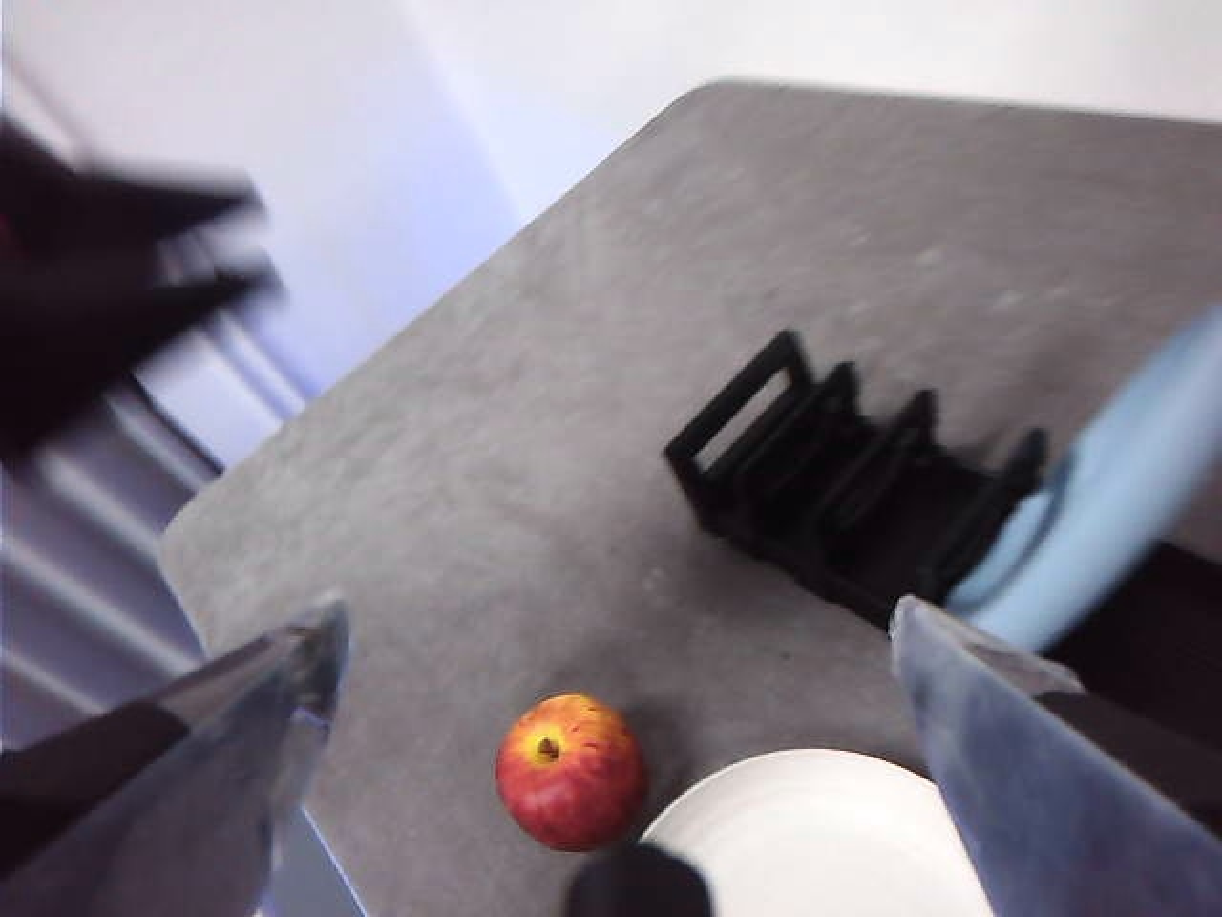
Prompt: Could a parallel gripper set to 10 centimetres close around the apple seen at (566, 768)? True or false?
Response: true

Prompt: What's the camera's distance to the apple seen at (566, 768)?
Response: about 42 centimetres

